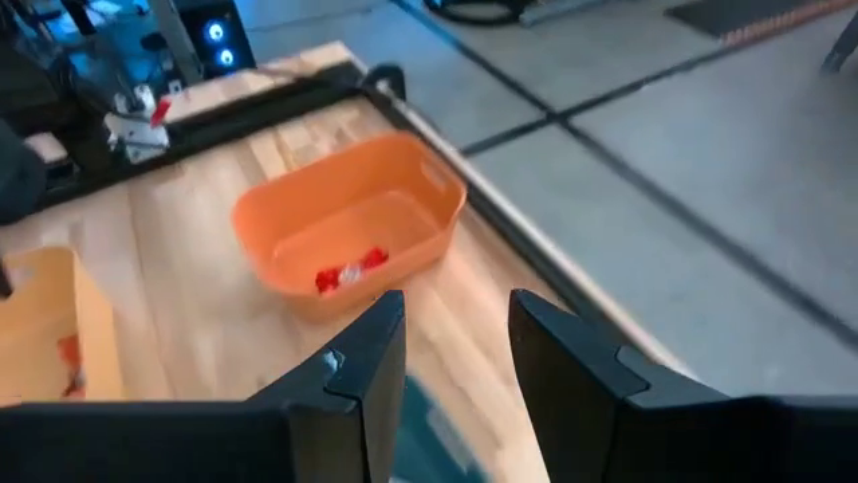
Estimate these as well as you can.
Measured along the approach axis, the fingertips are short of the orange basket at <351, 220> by 37 cm.
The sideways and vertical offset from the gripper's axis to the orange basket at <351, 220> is 10 cm left and 10 cm down.
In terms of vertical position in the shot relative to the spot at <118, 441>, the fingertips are further up.
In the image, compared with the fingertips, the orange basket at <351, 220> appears higher.
